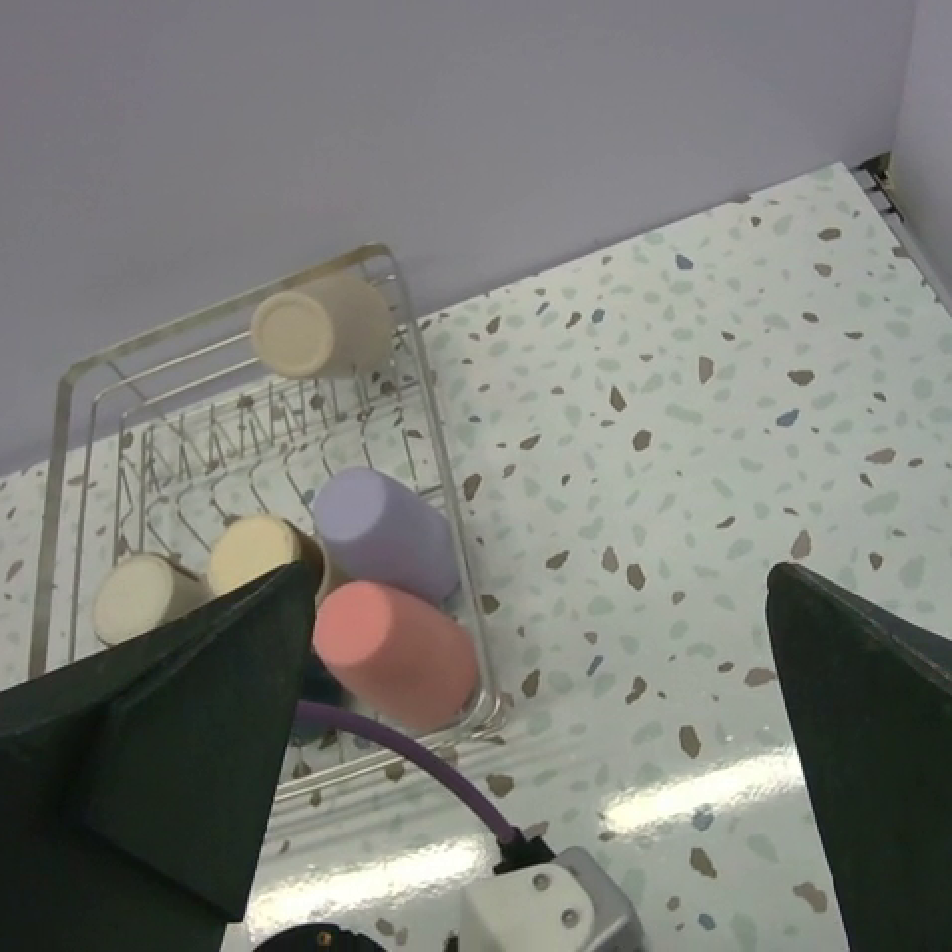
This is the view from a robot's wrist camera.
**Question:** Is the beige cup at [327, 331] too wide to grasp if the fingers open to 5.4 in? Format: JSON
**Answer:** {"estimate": false}

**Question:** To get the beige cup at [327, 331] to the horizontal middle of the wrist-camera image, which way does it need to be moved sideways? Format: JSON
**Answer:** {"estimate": "right"}

